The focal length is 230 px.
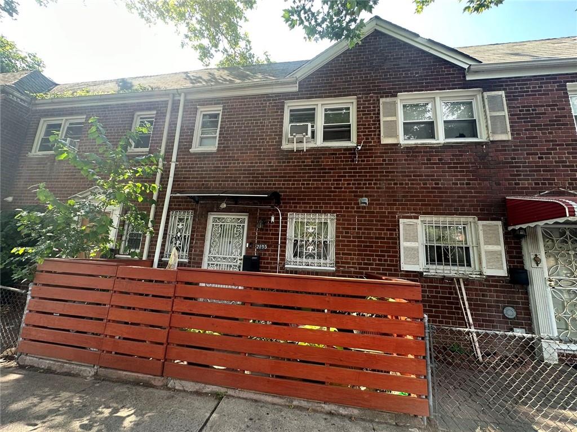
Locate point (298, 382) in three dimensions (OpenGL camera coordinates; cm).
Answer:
(13, -200, -274)

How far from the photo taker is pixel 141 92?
7.30 meters

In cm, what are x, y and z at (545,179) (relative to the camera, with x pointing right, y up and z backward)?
(560, 80, -496)

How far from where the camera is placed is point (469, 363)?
14.3 ft

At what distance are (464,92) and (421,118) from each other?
3.75 ft

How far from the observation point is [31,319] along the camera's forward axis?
354 cm

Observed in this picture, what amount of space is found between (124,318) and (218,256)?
9.35ft

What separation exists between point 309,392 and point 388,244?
3.61 m

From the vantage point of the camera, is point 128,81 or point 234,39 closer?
point 128,81

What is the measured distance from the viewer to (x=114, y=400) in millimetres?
2701

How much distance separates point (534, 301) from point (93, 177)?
906 centimetres

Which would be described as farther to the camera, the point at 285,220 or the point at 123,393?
the point at 285,220

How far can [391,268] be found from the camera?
517 centimetres

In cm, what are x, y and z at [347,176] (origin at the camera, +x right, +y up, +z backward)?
(151, 100, -579)

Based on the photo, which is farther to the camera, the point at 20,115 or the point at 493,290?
the point at 20,115

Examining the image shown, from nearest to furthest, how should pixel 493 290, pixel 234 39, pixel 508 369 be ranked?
pixel 508 369 < pixel 493 290 < pixel 234 39

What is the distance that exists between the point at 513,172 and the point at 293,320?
19.5 ft

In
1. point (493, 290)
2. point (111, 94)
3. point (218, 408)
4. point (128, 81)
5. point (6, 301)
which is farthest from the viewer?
point (128, 81)

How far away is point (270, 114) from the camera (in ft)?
21.4

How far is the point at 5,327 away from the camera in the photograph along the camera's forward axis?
181 inches

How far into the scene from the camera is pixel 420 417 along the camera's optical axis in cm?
255

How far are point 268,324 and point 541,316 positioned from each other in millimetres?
5461

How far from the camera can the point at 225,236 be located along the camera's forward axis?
6.16 metres
